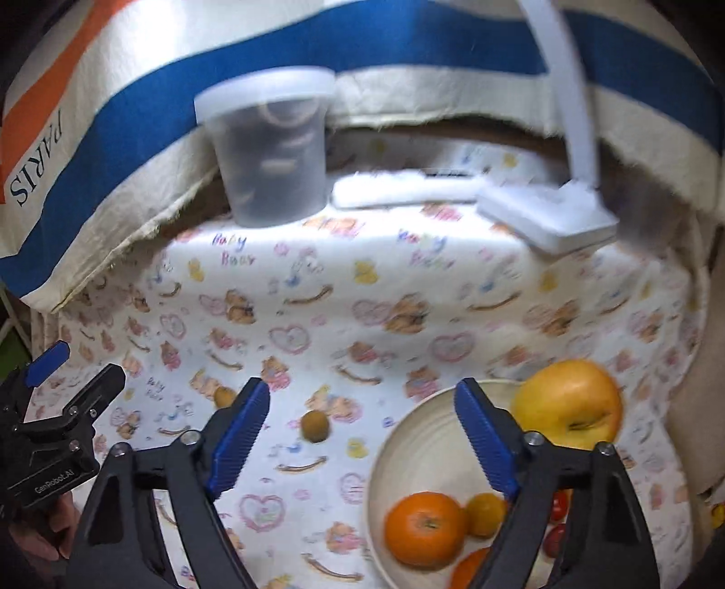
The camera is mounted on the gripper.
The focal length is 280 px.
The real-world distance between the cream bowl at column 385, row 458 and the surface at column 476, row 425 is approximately 11.3 cm.
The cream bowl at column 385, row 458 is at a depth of 17.4 cm.
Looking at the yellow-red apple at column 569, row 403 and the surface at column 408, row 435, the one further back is the surface at column 408, row 435.
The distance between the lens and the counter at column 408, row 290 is 18.6 cm.
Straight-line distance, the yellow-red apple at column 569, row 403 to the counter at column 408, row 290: 13.3 cm.
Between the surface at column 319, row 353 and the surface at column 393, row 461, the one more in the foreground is the surface at column 393, row 461.
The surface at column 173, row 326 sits 23.8 cm from the camera.
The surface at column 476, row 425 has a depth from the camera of 8.4 cm.
